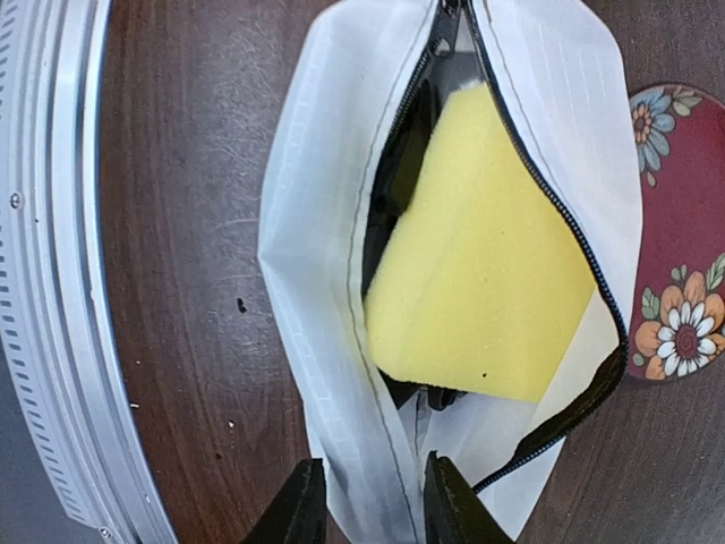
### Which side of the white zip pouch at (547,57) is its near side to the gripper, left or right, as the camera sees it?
Left

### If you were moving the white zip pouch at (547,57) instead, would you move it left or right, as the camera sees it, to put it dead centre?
Left

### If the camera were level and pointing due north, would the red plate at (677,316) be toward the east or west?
East

